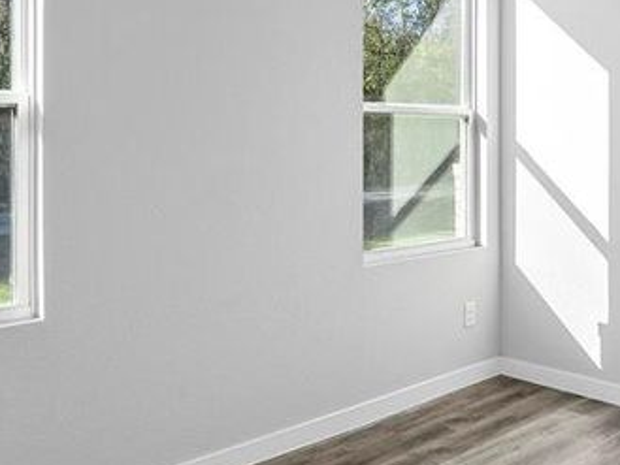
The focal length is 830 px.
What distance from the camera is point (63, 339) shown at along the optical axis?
9.83ft

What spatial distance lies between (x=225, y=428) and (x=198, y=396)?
191 millimetres

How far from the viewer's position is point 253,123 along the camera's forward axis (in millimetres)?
3395

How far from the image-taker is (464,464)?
3.41m

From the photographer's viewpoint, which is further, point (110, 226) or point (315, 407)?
point (315, 407)

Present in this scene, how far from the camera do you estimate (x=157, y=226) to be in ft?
10.4

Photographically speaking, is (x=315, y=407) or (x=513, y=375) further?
(x=513, y=375)

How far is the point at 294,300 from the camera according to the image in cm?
361

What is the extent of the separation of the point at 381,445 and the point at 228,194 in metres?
1.24

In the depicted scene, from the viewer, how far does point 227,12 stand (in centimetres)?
325

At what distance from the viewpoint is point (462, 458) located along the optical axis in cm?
346

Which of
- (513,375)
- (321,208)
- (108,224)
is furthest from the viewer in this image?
(513,375)

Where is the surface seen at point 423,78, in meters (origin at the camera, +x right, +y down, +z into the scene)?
(0.57, -0.78, 4.10)

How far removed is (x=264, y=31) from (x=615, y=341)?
7.21 feet

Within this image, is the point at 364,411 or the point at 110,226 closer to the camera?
the point at 110,226

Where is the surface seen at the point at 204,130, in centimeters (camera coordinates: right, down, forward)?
(-39, -40, 325)

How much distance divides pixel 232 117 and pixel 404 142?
3.46 ft

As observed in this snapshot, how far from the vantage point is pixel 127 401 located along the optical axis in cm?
317

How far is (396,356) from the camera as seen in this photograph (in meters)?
4.02

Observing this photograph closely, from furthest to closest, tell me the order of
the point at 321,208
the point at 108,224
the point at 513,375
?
the point at 513,375 > the point at 321,208 > the point at 108,224

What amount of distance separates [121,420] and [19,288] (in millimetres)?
589

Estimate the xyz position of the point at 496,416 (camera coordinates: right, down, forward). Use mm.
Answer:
(872, 841, 3896)

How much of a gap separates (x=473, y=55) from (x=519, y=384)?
174 cm
